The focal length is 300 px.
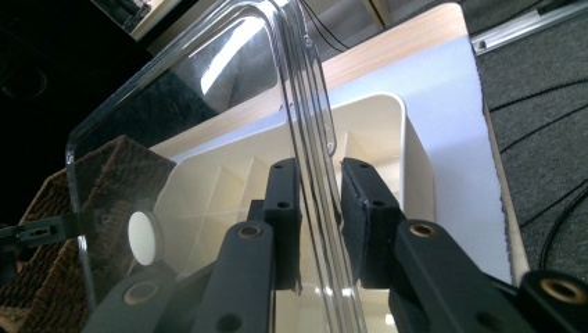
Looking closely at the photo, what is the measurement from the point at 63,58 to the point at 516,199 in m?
1.712

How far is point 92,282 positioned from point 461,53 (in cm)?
41.1

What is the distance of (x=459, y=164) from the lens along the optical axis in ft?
0.757

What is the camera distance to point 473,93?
0.251 meters

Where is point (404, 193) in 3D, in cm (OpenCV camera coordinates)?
(6.1, 1.5, 16.5)

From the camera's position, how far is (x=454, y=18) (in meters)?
0.322

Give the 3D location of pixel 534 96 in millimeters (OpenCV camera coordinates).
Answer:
(685, -198, 850)

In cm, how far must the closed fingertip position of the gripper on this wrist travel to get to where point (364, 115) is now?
13.6

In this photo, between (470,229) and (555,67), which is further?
(555,67)

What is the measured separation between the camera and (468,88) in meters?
0.257

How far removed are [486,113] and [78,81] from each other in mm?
1601

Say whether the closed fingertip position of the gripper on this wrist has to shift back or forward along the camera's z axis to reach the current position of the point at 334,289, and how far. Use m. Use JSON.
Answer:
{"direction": "back", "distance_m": 0.018}

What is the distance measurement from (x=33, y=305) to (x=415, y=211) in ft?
1.279

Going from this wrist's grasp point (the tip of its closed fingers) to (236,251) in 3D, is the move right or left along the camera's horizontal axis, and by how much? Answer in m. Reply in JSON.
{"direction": "left", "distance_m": 0.021}

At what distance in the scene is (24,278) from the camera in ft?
1.899

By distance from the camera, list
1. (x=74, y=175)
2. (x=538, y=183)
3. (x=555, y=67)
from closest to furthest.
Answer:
1. (x=74, y=175)
2. (x=538, y=183)
3. (x=555, y=67)

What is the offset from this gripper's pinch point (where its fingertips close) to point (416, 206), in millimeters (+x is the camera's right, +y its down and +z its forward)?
(66, 18, 70)

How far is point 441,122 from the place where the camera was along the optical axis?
258 mm

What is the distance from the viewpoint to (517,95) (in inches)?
34.66

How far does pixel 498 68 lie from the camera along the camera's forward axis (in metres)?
0.957

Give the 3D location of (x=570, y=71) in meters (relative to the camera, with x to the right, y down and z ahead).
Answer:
(0.759, -0.259, 0.821)

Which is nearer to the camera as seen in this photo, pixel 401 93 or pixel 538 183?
pixel 401 93

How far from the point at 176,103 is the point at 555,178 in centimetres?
89.6

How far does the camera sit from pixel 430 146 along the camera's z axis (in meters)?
0.254

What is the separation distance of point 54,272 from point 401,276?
403mm

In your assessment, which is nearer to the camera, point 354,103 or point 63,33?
point 354,103

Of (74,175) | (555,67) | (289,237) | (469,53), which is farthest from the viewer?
(555,67)
